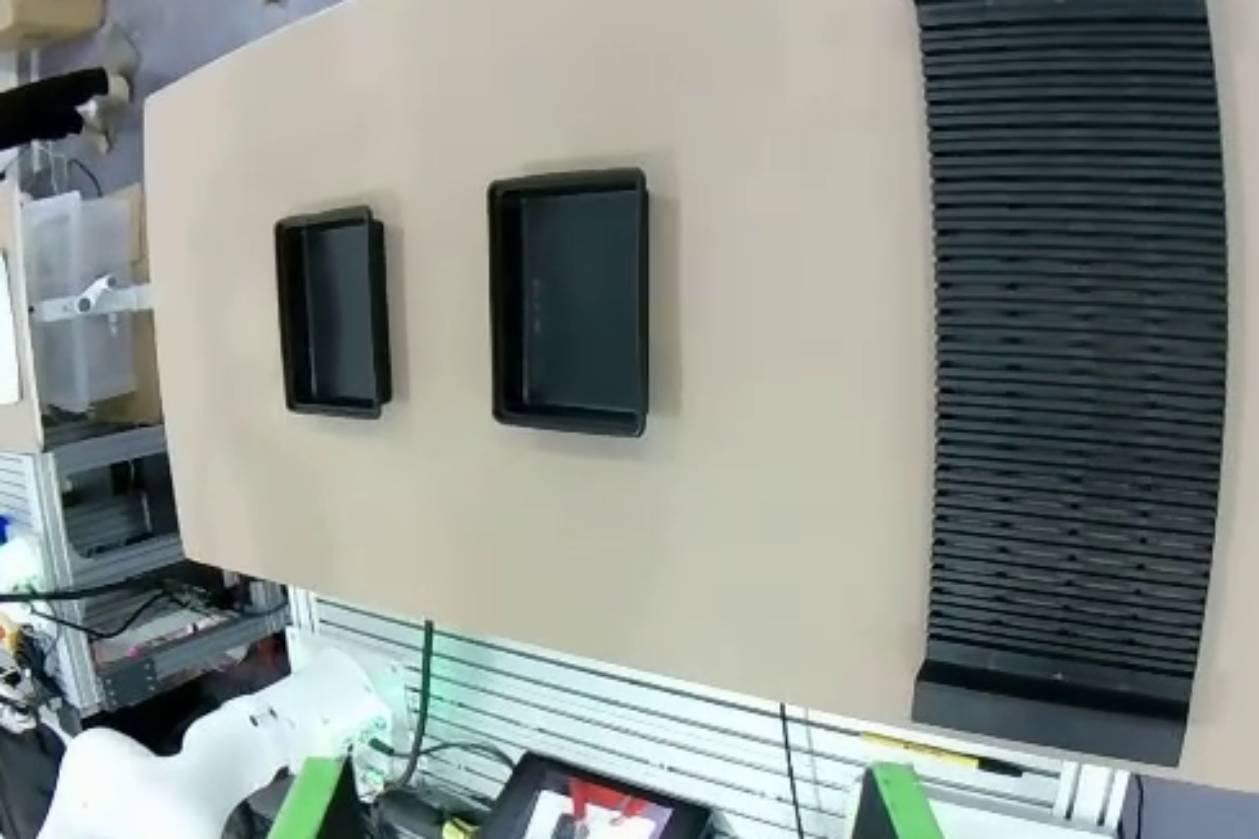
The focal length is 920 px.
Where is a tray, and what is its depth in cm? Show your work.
Position in the image: (570, 232)
Endpoints: (568, 173), (568, 431)
Size in pixels = 431 − 173 = 258 px
Actual size ≈ 19.2 cm
Distance from the camera = focal length × actual size / size in pixels = 920 × 19.2 / 258 = 68.5 cm
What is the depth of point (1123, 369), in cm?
46.0
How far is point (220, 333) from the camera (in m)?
0.97
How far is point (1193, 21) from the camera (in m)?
0.38
